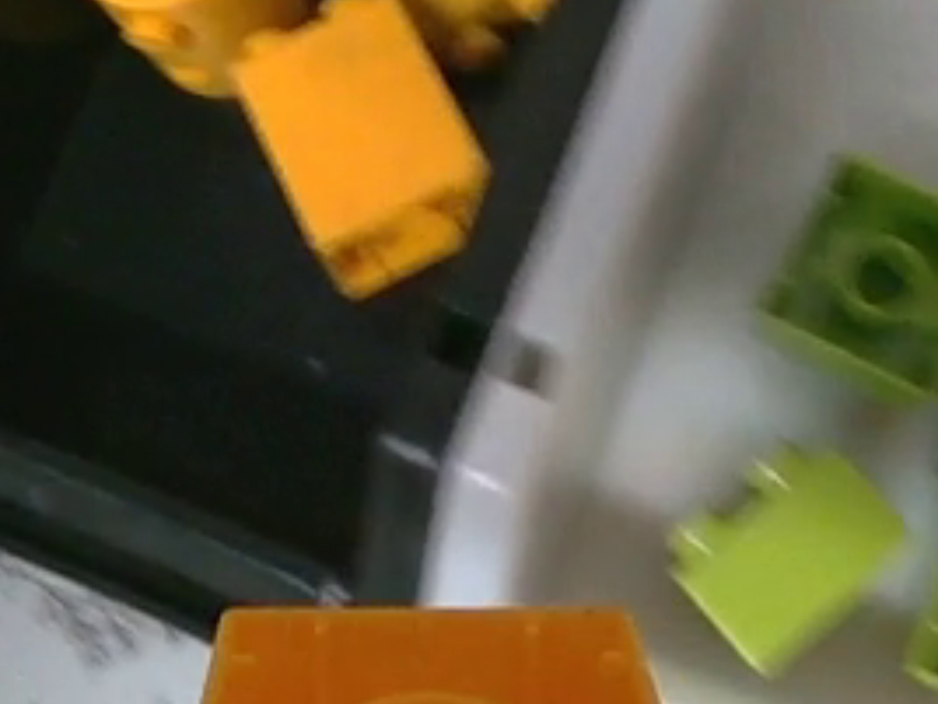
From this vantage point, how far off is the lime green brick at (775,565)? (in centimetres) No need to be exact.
Roughly 21 cm.
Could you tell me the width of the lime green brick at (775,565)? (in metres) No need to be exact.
Roughly 0.02 m.
